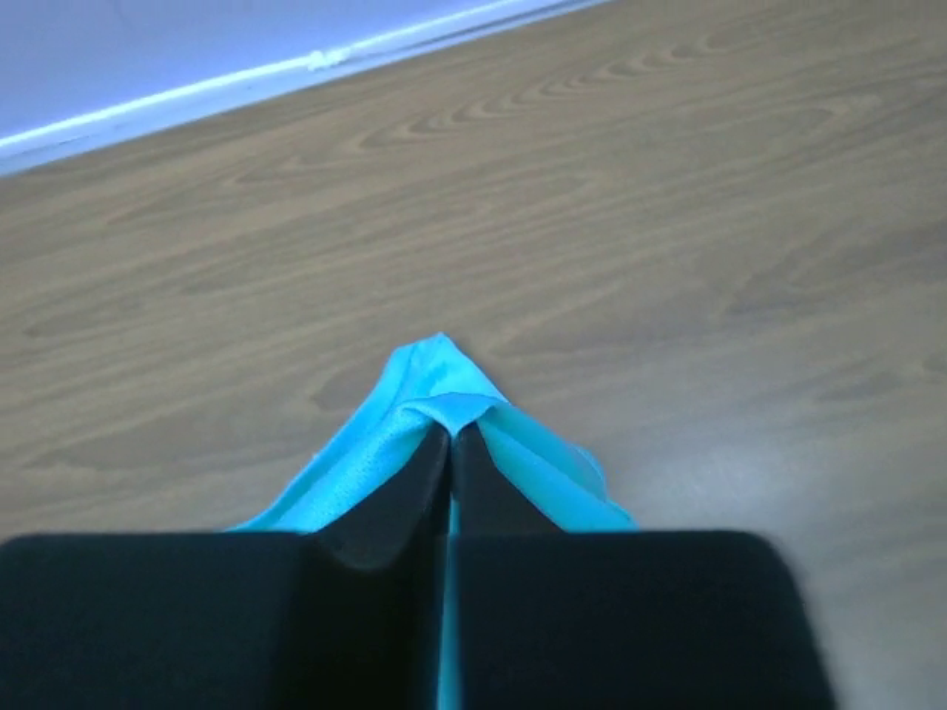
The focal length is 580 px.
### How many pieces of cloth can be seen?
One

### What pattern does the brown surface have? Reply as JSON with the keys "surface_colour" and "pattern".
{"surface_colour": "brown", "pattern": "wood grain"}

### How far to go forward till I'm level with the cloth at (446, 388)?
0.119 m

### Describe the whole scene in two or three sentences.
A dark gripper reaches in from the bottom edge and pinches a piece of bright turquoise cloth between its two fingers. Beneath it is a brown surface that looks like wood, with a pale bluish-white strip and a plain bluish area across the upper left.

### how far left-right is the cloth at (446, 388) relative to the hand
Left by 0.011 m

